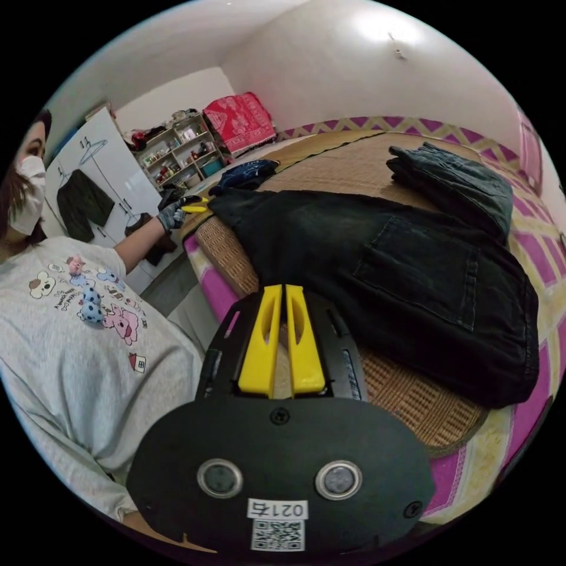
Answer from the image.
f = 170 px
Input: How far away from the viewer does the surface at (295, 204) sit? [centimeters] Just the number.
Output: 45.9
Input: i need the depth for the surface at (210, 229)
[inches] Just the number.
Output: 23.5
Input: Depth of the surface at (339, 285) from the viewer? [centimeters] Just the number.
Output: 25.4
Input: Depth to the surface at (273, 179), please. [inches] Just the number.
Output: 28.5
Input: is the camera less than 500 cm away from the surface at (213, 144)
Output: yes
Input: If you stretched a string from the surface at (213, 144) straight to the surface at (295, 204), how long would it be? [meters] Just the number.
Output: 3.029
